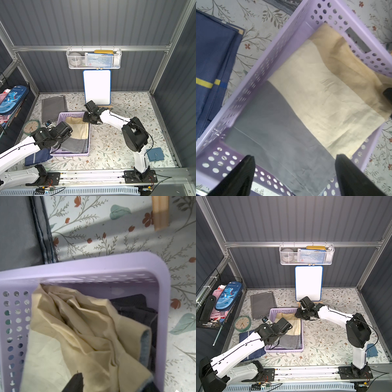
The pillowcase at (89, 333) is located 0.053 m from the end effector's fingertips.
